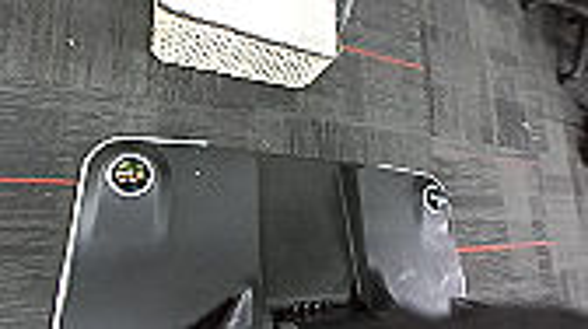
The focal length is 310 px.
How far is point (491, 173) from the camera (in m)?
1.18
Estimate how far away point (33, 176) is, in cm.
57.6
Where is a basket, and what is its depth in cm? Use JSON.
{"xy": [246, 40], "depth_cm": 64.2}
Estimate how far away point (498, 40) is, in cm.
134.9
